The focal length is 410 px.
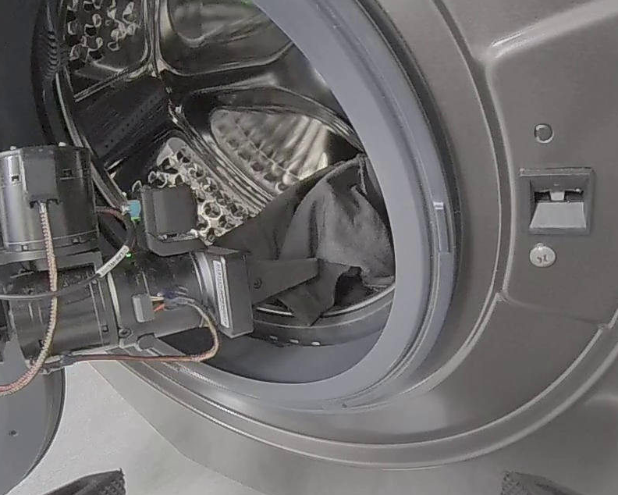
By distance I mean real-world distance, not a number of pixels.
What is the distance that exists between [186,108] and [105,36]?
0.491 ft

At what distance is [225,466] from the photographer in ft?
1.723

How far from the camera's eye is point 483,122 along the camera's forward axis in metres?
0.111

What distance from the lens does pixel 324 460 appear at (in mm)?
318

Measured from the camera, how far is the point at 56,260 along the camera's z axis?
197 mm

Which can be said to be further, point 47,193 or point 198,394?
point 198,394

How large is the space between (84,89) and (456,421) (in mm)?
512

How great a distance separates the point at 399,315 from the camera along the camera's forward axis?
0.573ft

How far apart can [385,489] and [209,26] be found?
0.525m

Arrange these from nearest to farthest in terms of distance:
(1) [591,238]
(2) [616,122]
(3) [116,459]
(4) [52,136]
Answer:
(2) [616,122], (1) [591,238], (4) [52,136], (3) [116,459]

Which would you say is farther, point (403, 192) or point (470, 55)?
point (403, 192)

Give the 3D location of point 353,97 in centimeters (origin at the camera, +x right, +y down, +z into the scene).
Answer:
(1.3, -4.6, 11.9)

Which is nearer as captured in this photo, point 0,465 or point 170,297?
point 170,297

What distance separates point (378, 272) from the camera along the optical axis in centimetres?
31.3

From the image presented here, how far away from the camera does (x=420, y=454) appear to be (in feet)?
0.802

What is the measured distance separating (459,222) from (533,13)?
69 mm

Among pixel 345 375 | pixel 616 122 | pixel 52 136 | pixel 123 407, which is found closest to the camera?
pixel 616 122

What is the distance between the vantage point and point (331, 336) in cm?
30.3

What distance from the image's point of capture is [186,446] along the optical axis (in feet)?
1.819

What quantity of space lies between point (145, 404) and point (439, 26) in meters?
0.512

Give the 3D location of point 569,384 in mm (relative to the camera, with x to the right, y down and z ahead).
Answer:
(113, 58, 151)

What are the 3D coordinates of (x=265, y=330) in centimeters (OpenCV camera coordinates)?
(-3.7, 7.1, 33.9)

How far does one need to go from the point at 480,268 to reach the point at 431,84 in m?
0.068
